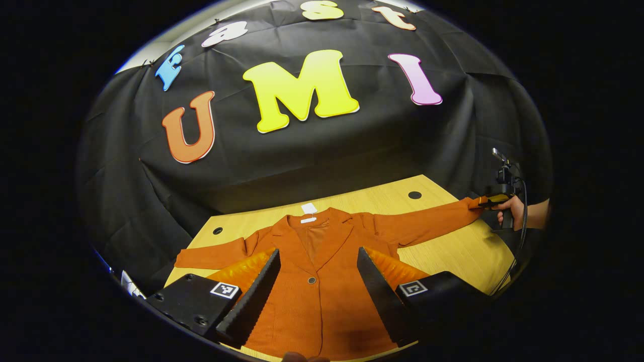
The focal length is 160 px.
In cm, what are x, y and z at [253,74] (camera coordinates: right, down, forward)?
(-20.9, -38.8, 36.2)

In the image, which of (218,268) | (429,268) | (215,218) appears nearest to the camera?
(429,268)

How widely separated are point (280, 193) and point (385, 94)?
54.6 centimetres

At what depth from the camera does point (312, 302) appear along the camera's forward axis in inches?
9.54

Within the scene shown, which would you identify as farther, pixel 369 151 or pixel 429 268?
pixel 369 151

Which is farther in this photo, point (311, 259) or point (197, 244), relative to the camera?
point (197, 244)

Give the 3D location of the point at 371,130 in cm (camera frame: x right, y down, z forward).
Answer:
(16.5, -19.2, 47.5)

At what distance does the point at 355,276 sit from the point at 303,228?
0.241 meters

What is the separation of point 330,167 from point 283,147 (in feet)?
0.576

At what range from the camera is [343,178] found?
577mm

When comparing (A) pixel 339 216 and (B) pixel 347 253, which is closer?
(B) pixel 347 253

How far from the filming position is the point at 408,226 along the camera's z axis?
0.383 metres

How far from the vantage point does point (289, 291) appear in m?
0.275

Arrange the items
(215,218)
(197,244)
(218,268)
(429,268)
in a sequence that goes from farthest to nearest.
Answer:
(215,218), (197,244), (218,268), (429,268)

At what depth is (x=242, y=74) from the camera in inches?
13.99

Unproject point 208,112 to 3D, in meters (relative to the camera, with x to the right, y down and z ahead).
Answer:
(-0.384, -0.274, 0.401)

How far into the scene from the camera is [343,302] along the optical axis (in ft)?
0.758

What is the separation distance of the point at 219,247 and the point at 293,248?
299mm

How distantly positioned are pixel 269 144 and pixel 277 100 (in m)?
0.160

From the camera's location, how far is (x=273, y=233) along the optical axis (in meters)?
0.472

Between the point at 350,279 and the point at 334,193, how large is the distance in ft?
1.257

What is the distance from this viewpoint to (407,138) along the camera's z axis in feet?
1.616

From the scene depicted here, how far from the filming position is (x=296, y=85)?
1.302 feet
